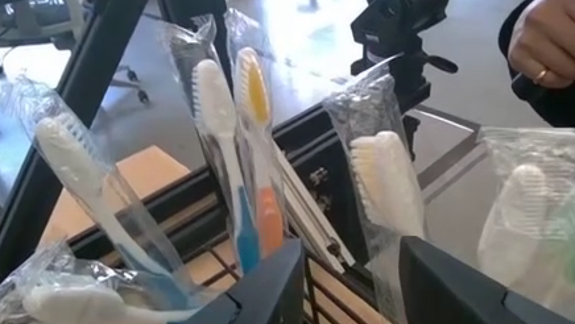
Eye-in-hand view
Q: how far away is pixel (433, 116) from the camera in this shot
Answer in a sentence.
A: Pixel (433, 116) sits about 2061 millimeters away.
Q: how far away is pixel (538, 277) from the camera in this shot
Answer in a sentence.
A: Pixel (538, 277) sits about 102 millimeters away.
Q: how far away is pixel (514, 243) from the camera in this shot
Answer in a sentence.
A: Pixel (514, 243) sits about 105 millimeters away.
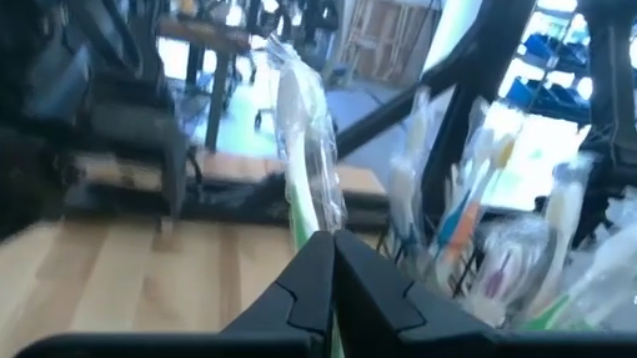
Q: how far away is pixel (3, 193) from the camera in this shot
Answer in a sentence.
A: Pixel (3, 193) sits about 147 millimeters away.
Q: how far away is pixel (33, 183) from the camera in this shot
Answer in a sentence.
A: Pixel (33, 183) sits about 150 millimeters away.
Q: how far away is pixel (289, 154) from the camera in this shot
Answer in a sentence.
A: Pixel (289, 154) sits about 129 millimeters away.
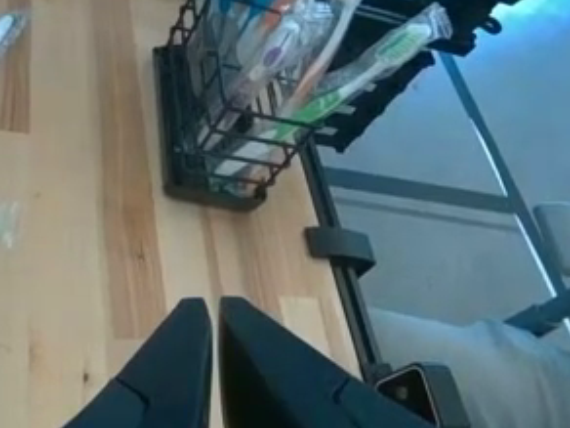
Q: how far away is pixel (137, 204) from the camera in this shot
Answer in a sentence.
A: Pixel (137, 204) sits about 440 millimeters away.
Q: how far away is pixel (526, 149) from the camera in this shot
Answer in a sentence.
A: Pixel (526, 149) sits about 2489 millimeters away.
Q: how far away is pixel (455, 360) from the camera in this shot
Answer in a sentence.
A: Pixel (455, 360) sits about 765 millimeters away.
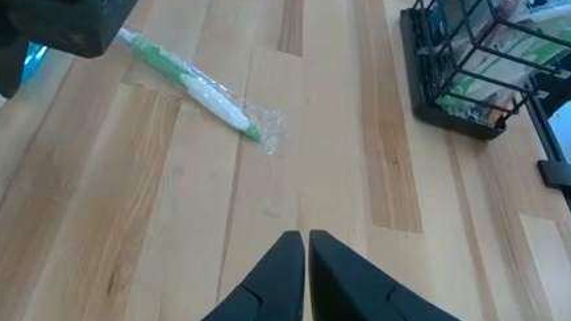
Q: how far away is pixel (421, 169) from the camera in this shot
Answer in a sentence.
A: Pixel (421, 169) sits about 328 millimeters away.
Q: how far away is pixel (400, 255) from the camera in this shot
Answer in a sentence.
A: Pixel (400, 255) sits about 275 millimeters away.
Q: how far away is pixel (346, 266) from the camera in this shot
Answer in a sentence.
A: Pixel (346, 266) sits about 83 millimeters away.
